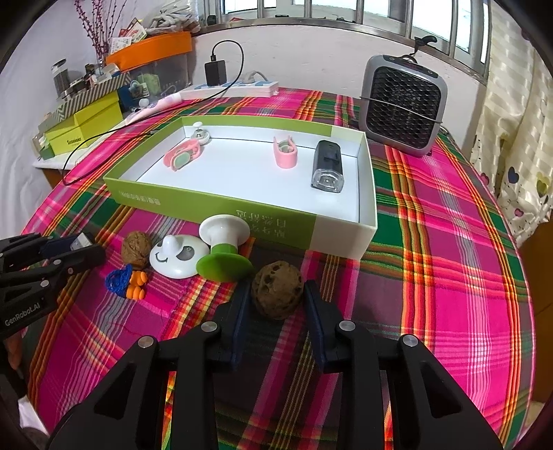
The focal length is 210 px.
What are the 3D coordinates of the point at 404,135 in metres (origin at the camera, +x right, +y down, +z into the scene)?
(0.172, -0.128, 0.222)

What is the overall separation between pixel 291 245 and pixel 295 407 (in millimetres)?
105

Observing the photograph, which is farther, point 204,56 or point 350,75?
point 204,56

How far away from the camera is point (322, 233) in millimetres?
129

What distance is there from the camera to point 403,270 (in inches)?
5.30

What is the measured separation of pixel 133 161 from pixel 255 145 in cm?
14.4

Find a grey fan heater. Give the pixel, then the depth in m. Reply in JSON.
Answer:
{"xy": [403, 104], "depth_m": 0.197}

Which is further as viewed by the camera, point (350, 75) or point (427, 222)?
point (350, 75)

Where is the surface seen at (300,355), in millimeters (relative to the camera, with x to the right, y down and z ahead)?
(14, 68, 104)

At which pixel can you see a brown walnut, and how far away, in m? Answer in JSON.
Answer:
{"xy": [277, 290], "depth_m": 0.104}

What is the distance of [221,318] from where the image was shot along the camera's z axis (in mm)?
85

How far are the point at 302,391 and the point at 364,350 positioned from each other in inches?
2.13

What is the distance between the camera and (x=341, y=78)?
1.501 ft

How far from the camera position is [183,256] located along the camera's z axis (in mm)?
121

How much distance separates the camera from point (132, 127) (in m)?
0.334

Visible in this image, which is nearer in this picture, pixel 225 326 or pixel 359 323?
pixel 225 326

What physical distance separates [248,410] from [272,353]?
0.037 m

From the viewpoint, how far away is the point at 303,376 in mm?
96

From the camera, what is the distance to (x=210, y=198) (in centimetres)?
13.2
